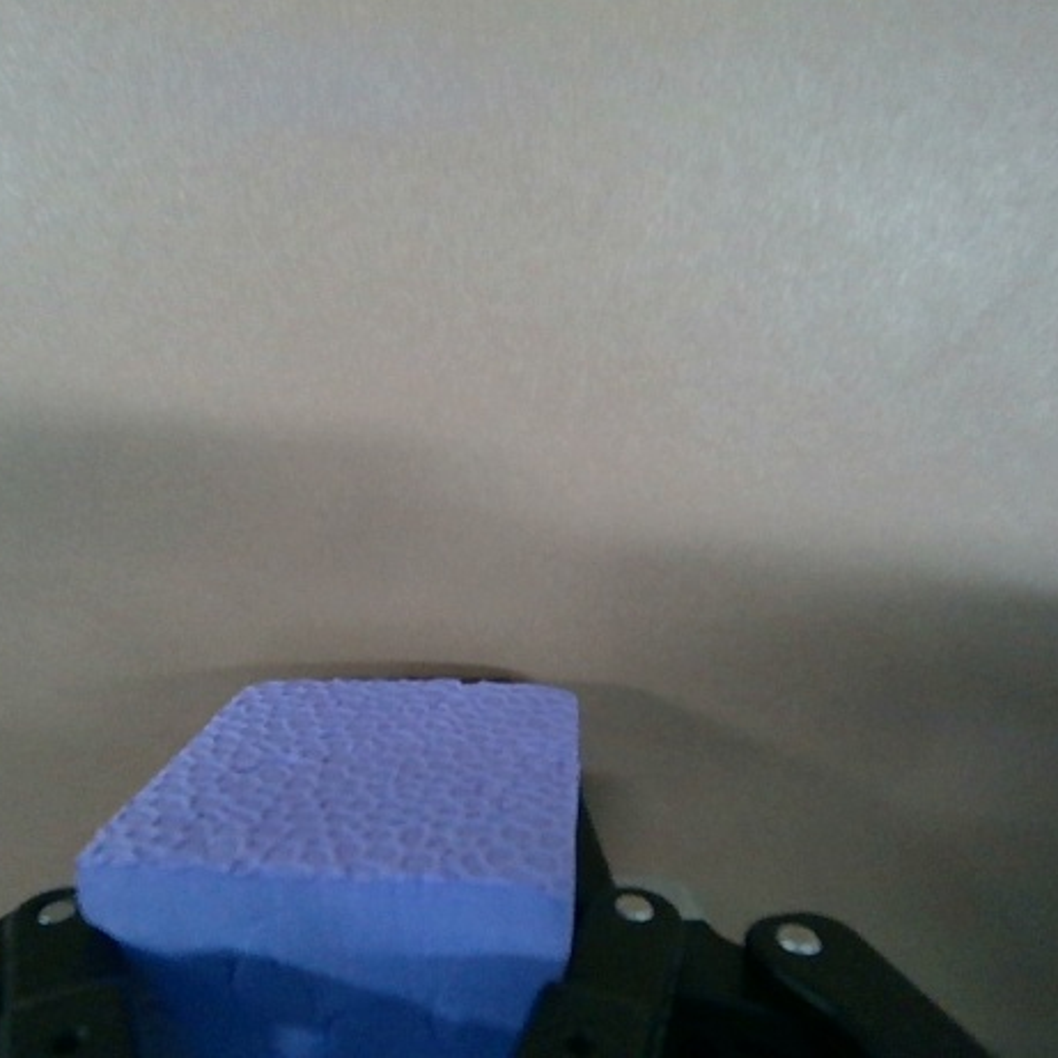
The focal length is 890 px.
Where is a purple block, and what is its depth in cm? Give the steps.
Position in the image: (343, 875)
Opposite edges: (79, 868), (574, 868)
Span in the image = 574 - 79 = 495 px
Physical span ≈ 5.6 cm
Depth = focal length × physical span / span in the image = 890 × 5.6 / 495 = 10.1 cm
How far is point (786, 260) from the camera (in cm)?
15.5
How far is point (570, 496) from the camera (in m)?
0.162
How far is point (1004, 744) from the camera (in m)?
0.168
